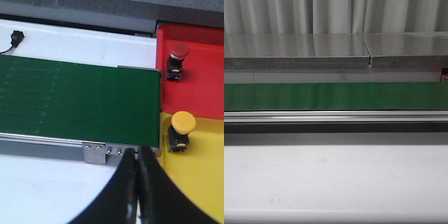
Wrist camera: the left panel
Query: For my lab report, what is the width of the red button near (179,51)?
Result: Measured across, the red button near (179,51) comes to 3.4cm.
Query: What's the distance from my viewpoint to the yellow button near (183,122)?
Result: Seen from the camera, the yellow button near (183,122) lies at a depth of 37.6cm.
